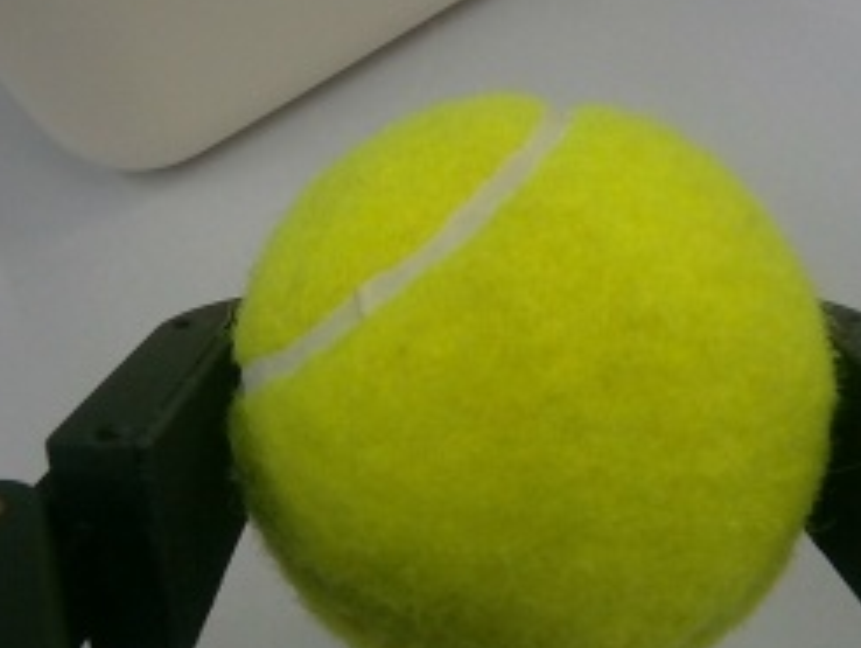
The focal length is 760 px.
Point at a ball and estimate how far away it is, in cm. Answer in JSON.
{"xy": [533, 408], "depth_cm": 6.9}
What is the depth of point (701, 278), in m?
0.072
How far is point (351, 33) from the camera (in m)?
0.220
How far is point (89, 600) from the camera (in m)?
0.074
